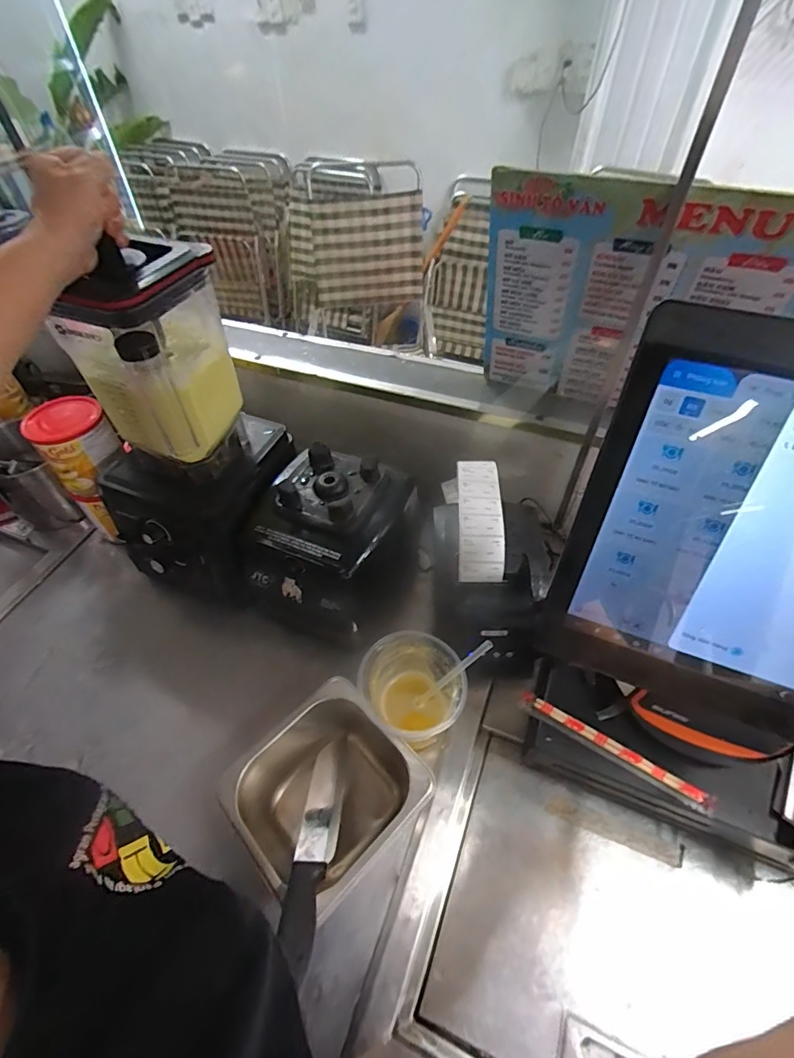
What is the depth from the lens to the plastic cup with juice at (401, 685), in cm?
53.9
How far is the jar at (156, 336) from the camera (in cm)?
51.9
